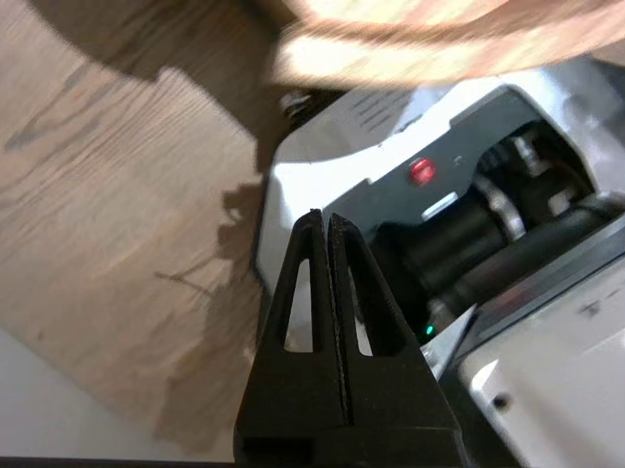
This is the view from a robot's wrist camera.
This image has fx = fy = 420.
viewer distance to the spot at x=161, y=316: 82.5 cm
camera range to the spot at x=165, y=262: 79.1 cm
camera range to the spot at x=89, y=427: 79.8 cm
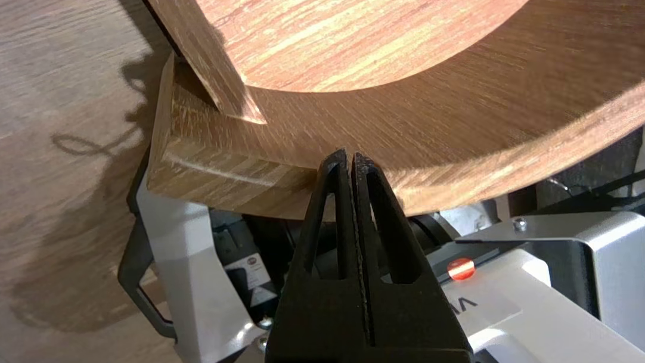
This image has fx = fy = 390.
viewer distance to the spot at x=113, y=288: 83.1 cm
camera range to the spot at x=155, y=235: 52.1 cm
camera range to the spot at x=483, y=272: 27.6 cm
